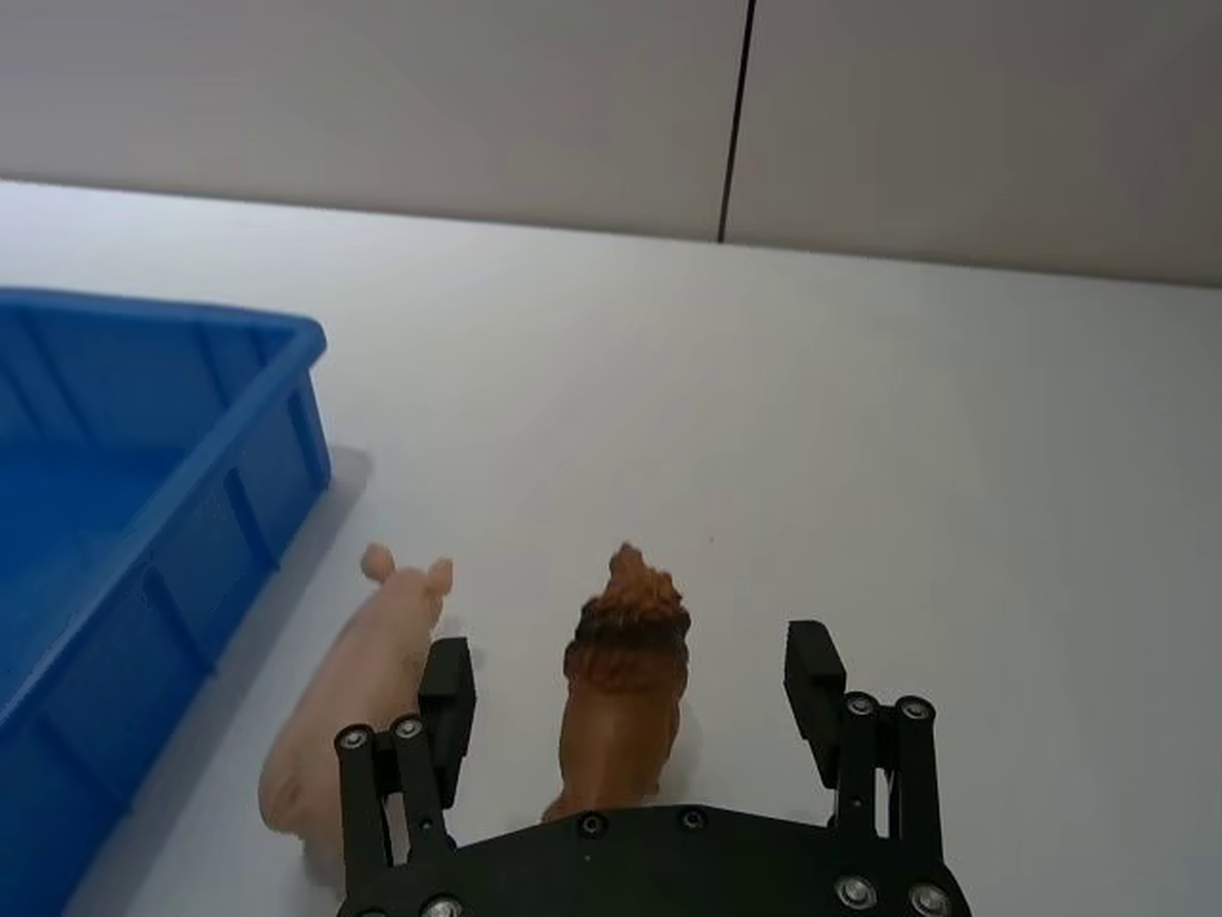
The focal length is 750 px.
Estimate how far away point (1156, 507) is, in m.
0.336
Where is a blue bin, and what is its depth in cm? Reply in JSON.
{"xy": [163, 409], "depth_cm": 32.6}
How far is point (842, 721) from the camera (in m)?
0.151
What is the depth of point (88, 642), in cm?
18.6
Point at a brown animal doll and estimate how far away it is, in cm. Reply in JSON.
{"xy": [625, 658], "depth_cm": 20.0}
